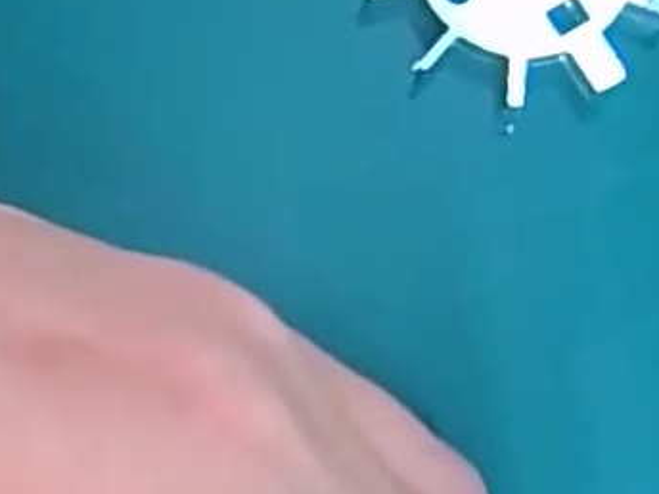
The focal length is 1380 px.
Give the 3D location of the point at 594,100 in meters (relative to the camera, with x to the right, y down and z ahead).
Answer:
(0.036, -0.020, 0.190)

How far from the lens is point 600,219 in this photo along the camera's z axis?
0.193 m

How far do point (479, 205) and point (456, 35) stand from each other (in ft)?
0.079

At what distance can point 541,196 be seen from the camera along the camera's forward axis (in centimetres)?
19.3

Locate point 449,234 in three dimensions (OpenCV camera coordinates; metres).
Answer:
(0.017, -0.002, 0.196)

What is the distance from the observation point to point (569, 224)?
0.634 ft

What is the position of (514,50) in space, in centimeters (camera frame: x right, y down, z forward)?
(2.5, -2.6, 18.7)

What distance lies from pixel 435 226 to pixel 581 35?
0.033m

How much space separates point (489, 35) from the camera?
7.36 inches

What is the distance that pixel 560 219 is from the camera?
0.635 feet

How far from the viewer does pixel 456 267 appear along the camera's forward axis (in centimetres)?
19.7

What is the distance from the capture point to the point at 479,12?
0.614ft

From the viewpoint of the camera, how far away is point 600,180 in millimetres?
192

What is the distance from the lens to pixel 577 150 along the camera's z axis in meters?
0.191
